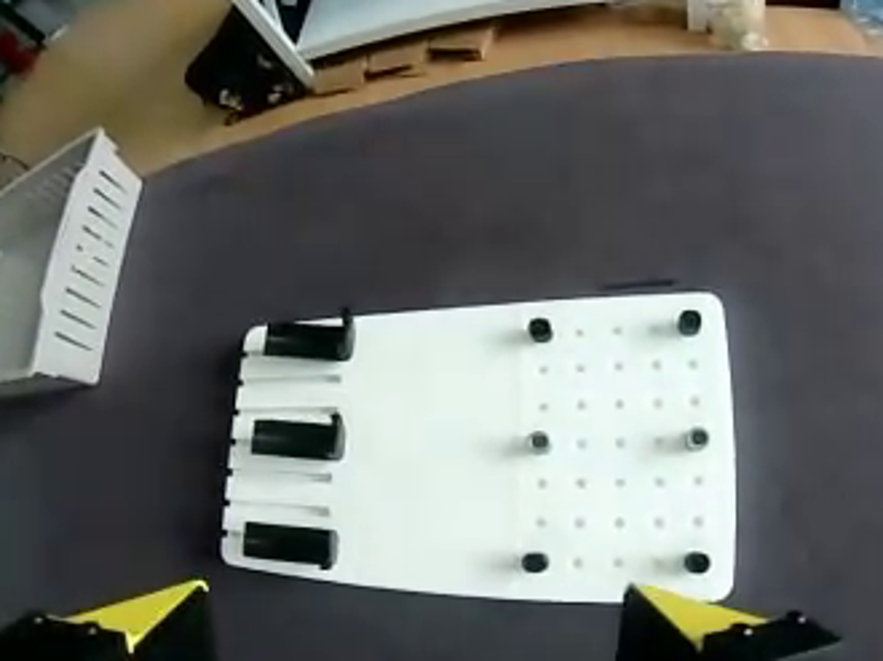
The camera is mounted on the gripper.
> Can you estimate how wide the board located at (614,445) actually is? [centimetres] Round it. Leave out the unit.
16
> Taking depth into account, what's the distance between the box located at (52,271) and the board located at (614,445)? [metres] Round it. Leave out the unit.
0.43
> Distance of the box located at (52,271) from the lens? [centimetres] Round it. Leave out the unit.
38
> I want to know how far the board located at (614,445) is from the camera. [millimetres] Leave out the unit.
275
